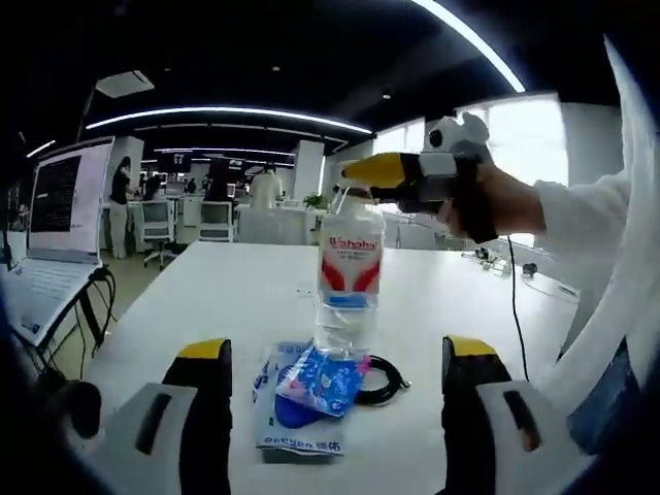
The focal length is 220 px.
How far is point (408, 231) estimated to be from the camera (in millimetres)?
1754

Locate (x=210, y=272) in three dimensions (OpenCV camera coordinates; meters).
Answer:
(-0.435, 0.095, 0.656)

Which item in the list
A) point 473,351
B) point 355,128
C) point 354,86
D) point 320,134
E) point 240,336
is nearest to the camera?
point 473,351

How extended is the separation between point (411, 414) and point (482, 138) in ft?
1.271

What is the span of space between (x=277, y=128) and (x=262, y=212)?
469.1 centimetres

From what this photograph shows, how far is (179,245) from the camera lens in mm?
2696

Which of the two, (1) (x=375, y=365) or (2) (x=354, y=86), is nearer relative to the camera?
(1) (x=375, y=365)

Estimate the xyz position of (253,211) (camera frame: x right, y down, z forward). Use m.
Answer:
(-0.523, -0.207, 1.277)

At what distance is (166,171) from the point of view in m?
2.544

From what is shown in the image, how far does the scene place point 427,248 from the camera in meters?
1.778

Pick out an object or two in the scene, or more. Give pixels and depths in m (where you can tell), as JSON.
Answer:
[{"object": "blue tissue packet", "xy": [310, 386], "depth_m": 0.244}, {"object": "white table", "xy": [206, 298], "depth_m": 0.495}, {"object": "laptop", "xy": [51, 248]}, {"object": "coiled black cable", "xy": [385, 377]}, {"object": "water bottle", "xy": [349, 270]}]

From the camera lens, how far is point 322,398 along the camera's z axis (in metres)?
0.235

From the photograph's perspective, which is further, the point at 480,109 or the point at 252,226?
the point at 480,109

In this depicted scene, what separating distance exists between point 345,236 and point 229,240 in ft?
8.776

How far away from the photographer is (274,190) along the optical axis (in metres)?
2.729

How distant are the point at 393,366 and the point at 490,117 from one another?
3.198 m

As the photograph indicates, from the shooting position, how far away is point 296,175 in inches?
229.20

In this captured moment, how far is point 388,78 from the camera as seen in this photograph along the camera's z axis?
7.707 feet
